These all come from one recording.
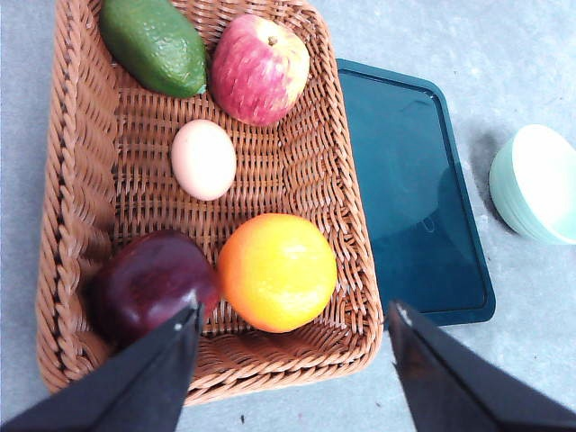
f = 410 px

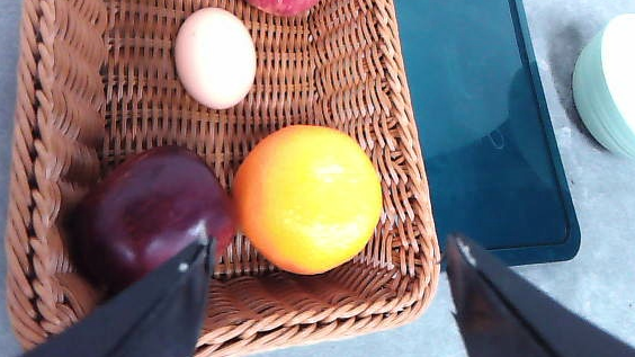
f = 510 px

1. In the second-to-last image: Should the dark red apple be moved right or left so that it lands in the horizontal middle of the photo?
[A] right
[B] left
A
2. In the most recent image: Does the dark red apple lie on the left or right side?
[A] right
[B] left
B
